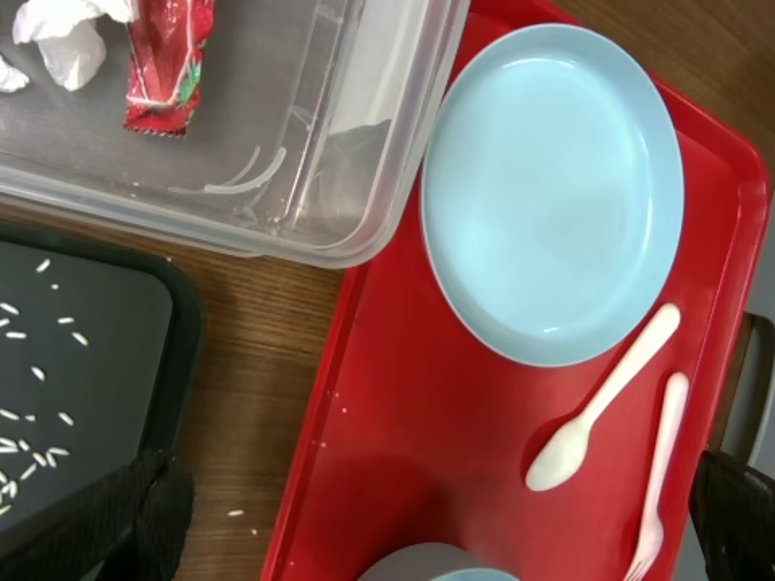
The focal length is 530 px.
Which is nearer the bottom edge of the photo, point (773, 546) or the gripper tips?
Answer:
point (773, 546)
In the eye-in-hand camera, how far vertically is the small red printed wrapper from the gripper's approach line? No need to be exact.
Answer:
3 in up
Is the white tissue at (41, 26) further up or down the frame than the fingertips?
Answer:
up
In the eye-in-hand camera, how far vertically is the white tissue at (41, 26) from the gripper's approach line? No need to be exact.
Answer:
3 in up
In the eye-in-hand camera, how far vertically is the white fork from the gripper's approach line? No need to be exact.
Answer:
10 in down
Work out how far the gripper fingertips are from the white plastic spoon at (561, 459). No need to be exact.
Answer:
10 in
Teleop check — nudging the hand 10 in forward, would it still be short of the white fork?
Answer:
no
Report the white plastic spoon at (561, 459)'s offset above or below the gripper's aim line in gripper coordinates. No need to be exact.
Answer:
6 in down
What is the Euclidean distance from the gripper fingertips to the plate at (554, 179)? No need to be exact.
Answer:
9 in
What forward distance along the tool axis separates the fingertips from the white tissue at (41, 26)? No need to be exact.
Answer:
5 in
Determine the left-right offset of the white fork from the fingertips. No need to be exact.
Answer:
6 in to the right
